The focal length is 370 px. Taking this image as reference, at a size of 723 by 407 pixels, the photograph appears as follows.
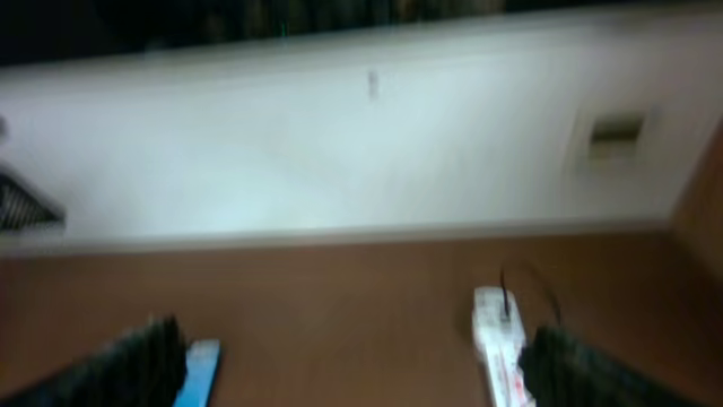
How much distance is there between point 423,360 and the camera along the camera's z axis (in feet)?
1.862

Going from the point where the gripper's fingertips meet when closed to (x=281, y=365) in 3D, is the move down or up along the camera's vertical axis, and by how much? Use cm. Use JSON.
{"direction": "down", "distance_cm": 22.5}

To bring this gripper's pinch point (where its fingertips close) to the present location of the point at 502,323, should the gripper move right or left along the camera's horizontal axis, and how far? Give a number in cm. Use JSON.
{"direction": "right", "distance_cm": 21.1}

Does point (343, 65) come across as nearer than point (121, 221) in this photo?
Yes

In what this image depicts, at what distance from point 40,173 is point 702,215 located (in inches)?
50.55

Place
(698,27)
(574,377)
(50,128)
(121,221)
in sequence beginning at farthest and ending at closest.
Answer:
(121,221)
(50,128)
(698,27)
(574,377)

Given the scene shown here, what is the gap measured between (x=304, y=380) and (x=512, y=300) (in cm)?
36.3

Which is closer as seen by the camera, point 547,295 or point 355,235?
point 547,295

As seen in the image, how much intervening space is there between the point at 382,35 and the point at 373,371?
20.13 inches

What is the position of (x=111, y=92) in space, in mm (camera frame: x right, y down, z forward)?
(-426, -189, 626)

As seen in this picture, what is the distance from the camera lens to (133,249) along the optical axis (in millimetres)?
832

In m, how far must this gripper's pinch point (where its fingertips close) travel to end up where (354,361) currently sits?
0.528

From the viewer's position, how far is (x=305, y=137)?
2.186 ft

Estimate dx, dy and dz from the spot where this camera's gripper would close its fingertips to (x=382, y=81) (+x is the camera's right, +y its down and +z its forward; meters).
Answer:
(0.039, -0.230, 0.501)

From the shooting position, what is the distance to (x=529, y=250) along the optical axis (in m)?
0.720

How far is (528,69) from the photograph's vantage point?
0.572 meters

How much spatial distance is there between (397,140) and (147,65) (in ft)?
1.434

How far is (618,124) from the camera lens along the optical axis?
2.041ft

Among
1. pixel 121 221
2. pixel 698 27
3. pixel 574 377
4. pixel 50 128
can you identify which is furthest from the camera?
pixel 121 221

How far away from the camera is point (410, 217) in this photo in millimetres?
777

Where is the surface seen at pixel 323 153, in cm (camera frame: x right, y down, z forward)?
(-6.5, -9.1, 68.6)

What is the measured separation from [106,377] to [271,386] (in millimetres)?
557

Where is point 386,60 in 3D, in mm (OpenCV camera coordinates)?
(45, -222, 573)

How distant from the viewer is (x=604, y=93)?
59.0 cm

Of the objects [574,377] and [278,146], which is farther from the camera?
[278,146]

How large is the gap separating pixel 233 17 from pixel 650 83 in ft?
2.168

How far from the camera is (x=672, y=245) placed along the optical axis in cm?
69.3
